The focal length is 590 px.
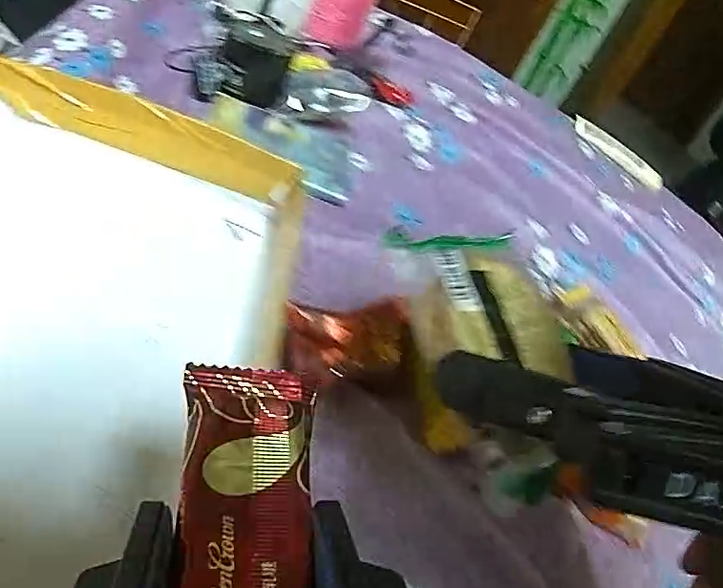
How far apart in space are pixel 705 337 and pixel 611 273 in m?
0.150

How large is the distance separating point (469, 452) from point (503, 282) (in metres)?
0.118

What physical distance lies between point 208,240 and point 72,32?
0.206 meters

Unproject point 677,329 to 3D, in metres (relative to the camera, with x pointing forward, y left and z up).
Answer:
(0.528, -0.320, -0.024)

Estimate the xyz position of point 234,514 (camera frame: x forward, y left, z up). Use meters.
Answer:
(0.105, 0.024, -0.042)

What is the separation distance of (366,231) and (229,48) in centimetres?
17.0

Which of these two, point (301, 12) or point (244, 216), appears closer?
point (244, 216)

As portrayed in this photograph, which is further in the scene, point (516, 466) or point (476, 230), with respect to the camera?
point (476, 230)

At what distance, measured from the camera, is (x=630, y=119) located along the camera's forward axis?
3.974 metres

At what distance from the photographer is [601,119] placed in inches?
53.35

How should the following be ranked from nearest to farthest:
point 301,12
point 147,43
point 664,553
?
point 664,553, point 147,43, point 301,12

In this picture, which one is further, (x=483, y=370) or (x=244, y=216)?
(x=244, y=216)

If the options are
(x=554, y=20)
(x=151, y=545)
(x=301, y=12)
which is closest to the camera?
(x=151, y=545)

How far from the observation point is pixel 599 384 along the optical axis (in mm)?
228

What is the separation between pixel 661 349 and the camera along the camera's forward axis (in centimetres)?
48.3

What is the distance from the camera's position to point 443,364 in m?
0.181

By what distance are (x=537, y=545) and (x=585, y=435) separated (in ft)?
0.558

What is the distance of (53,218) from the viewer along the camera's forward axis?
0.266 m

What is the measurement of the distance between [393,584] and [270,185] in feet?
0.893

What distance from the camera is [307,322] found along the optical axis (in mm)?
263

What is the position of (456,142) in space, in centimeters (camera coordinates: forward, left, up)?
(53.2, -9.1, 14.0)

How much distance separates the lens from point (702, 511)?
116 mm

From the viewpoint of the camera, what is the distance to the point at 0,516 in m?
0.167
